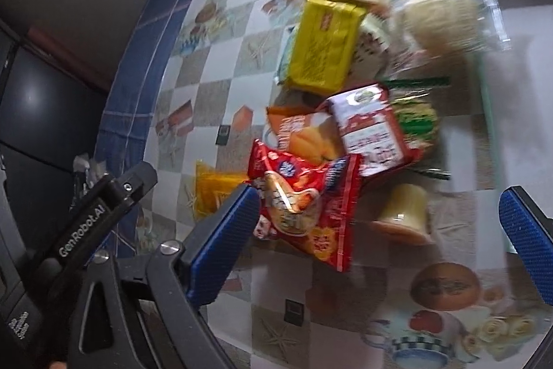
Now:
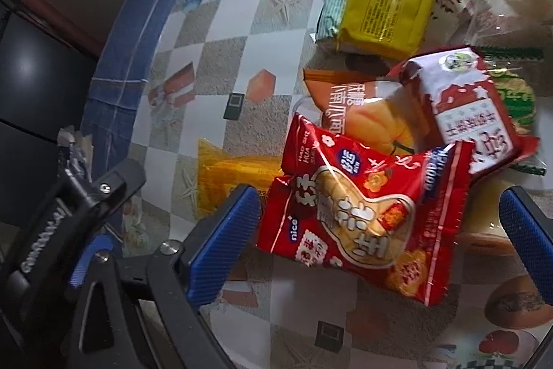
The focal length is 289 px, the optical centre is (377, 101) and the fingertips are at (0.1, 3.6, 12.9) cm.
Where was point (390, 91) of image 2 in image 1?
[323, 120]
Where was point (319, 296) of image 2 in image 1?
[285, 277]
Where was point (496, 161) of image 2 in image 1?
[387, 167]
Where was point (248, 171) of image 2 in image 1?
[229, 180]
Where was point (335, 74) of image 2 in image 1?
[287, 109]
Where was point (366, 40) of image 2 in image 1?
[305, 84]
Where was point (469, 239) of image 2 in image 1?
[378, 226]
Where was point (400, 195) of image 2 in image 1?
[311, 189]
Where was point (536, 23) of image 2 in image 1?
[439, 56]
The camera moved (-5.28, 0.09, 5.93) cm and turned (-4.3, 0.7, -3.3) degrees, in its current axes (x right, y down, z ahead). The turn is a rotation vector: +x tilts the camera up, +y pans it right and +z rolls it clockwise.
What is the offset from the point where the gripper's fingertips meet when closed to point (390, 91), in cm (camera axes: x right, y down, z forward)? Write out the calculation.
Same point in image 1: (323, 120)
Lens distortion: small
Corrected for the turn = (323, 120) rotated by (4.3, -0.7, 3.3) degrees = (319, 95)
Parallax in x = 319 - 390 = -71 px
Pixels from centre = 319 - 377 = -58 px
Depth = (focal length * move right - pixels from centre * move ahead) / parallax = (289 * (-5.28) - (-58) * 5.93) / (-71) = (-1525.92 - (-343.94)) / (-71) = -1181.98 / (-71) = 16.6 cm
Right of the camera = (x - centre x) * depth / focal length = (390 - 377) * 16.6 / 289 = 0.7 cm
Down from the camera = (y - centre y) * depth / focal length = (91 - 101) * 16.6 / 289 = -0.6 cm
From the fingertips = (right, down, depth) - fingertips = (0.7, -0.6, 16.6) - (0.1, 3.6, 12.9) = (0.6, -4.2, 3.7) cm
If I closed now, would that point be between the fingertips? no
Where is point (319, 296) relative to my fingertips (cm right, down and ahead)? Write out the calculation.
Same point in image 1: (285, 277)
Lens distortion: large, but it mostly cancels out here
Corrected for the turn = (285, 277) rotated by (4.3, -0.7, 3.3) degrees = (276, 244)
Parallax in y = 244 - 296 = -52 px
Pixels from centre = 244 - 101 = 143 px
Depth = (focal length * move down - pixels from centre * move ahead) / parallax = (289 * 0.09 - 143 * 5.93) / (-52) = (26.01 - 847.99) / (-52) = -821.98 / (-52) = 15.8 cm
Right of the camera ~ -3.9 cm
Down from the camera ~ 12.9 cm
From the fingertips = (right, down, depth) - fingertips = (-3.9, 12.9, 15.8) - (0.1, 3.6, 12.9) = (-4.0, 9.3, 2.9) cm
If I closed now, would that point be between the fingertips? no
